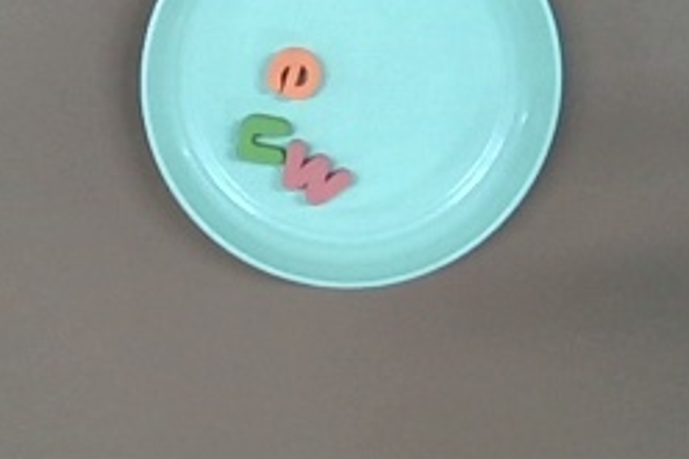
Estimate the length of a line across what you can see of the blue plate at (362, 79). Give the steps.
Real size ≈ 19.8 cm
Endpoints: (143, 79), (562, 79)
Apparent size = 562 - 143 = 419 px
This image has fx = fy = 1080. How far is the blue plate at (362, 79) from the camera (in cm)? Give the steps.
Depth = focal length × real size / apparent size = 1080 × 19.8 / 419 = 51.0 cm
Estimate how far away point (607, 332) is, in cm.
56.2
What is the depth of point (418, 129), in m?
0.534
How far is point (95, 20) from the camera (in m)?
0.528
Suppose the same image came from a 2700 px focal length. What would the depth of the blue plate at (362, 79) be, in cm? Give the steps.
Depth = focal length × real size / apparent size = 2700 × 19.8 / 419 = 127.6 cm
